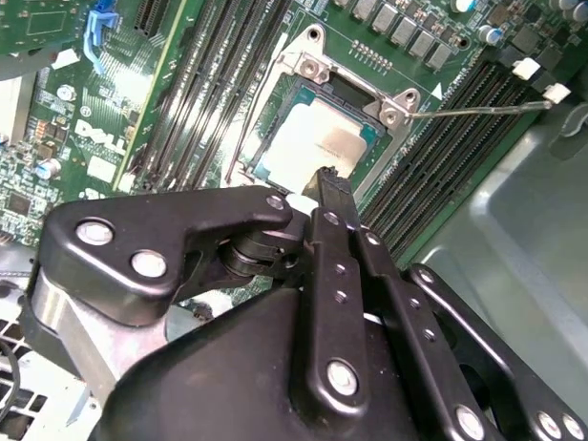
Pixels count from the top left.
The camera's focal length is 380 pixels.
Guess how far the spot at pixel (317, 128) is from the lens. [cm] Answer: The camera is 18.5 cm from the spot at pixel (317, 128).
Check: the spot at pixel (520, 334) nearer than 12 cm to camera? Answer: No.
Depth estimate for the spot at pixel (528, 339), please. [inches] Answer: Roughly 5.8 in from the viewpoint.
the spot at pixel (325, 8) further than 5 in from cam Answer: Yes.
